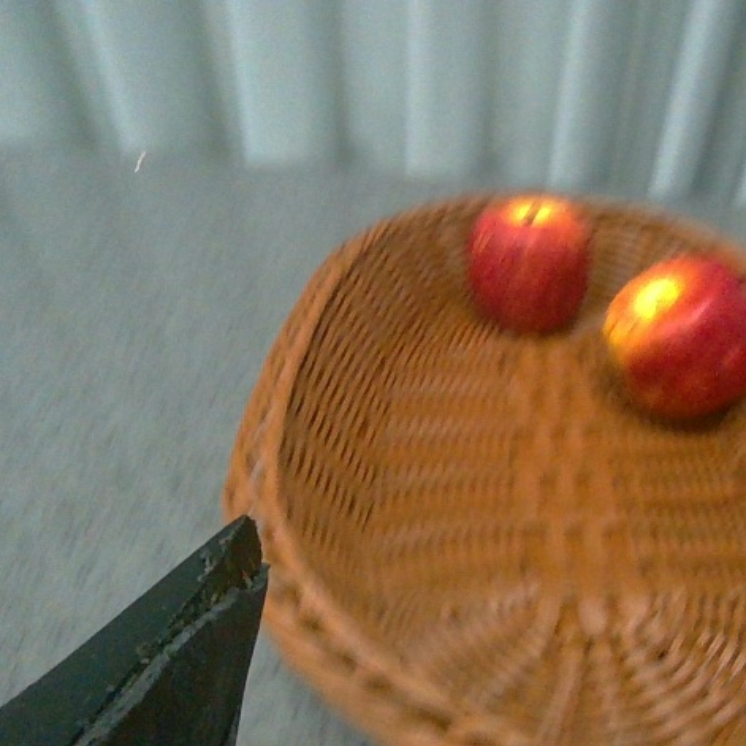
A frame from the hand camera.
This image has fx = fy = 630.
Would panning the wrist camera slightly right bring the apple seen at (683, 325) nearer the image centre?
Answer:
Yes.
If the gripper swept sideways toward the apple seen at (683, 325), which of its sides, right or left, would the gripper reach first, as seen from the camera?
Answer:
Left.
